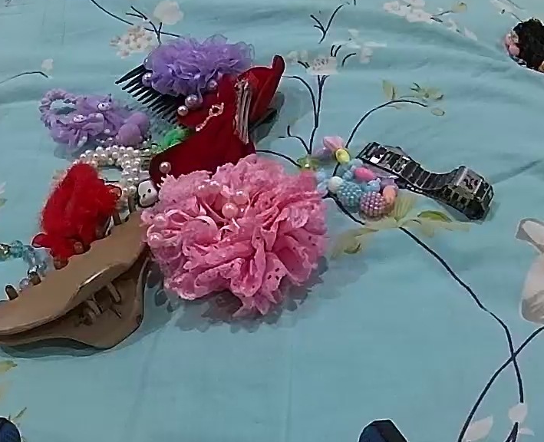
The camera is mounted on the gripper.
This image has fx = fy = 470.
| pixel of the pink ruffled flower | (238, 232) |
